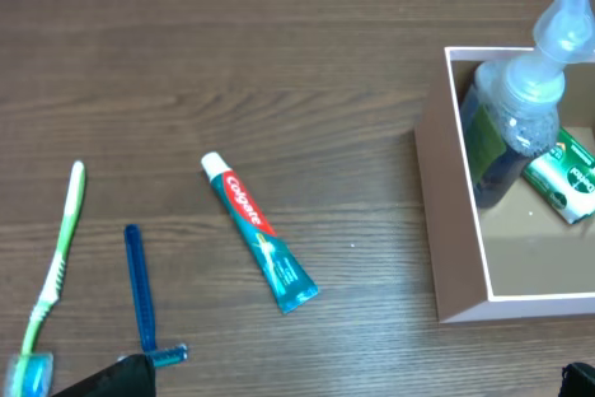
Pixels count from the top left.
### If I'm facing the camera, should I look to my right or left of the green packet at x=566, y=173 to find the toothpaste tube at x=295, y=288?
Right.

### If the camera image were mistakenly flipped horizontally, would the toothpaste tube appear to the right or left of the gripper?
Right.

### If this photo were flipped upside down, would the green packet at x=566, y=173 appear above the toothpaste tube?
No.

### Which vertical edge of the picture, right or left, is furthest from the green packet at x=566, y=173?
Left.

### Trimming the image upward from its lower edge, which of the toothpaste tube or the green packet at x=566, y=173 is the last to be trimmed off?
The green packet.

